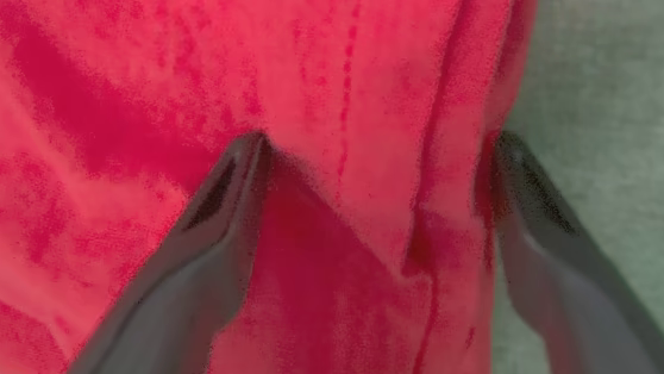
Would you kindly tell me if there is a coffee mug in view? No, there isn't.
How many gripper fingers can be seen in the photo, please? Two gripper fingers can be seen.
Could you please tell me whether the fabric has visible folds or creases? Yes, the fabric has visible folds and creases.
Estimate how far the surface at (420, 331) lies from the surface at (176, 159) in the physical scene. 54 mm
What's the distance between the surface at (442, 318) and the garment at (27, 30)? 92 mm
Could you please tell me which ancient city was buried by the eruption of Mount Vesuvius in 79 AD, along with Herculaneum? Pompeii
